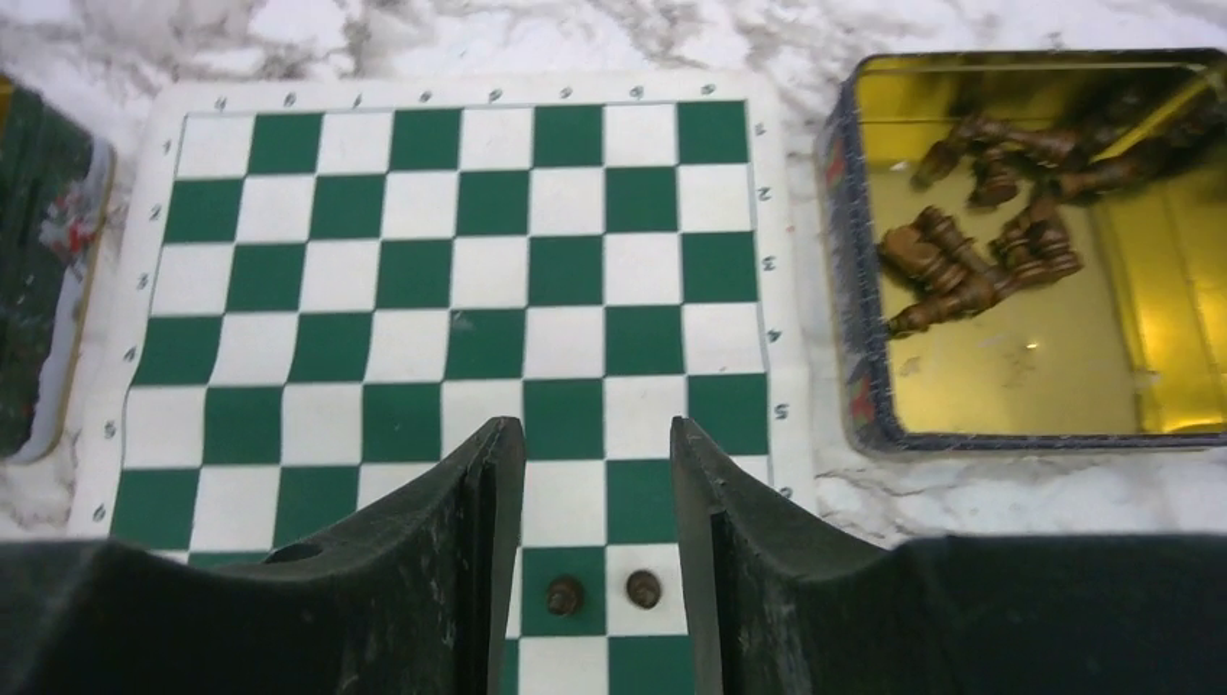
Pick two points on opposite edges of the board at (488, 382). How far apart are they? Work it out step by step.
True size ≈ 33.3 cm
Edge pixels: (99, 382), (808, 382)
Size in the image = 808 − 99 = 709 px
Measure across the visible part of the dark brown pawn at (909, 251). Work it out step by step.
True size ≈ 3.8 cm
Edge pixels: (887, 232), (952, 287)
Size in the image = √((952 − 887)² + (287 − 232)²) = 85 px
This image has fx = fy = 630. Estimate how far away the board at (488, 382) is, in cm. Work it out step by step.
Distance from the camera = focal length × true size / size in the image = 630 × 33.3 / 709 = 29.6 cm
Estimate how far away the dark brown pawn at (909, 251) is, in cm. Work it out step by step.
Distance from the camera = focal length × true size / size in the image = 630 × 3.8 / 85 = 28.2 cm
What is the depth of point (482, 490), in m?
0.102
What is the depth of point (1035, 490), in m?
0.278
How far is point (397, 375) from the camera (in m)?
0.293
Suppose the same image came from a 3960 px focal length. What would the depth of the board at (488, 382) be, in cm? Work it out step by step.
Distance from the camera = focal length × true size / size in the image = 3960 × 33.3 / 709 = 186.0 cm
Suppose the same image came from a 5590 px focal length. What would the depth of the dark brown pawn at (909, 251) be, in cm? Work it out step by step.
Distance from the camera = focal length × true size / size in the image = 5590 × 3.8 / 85 = 249.9 cm
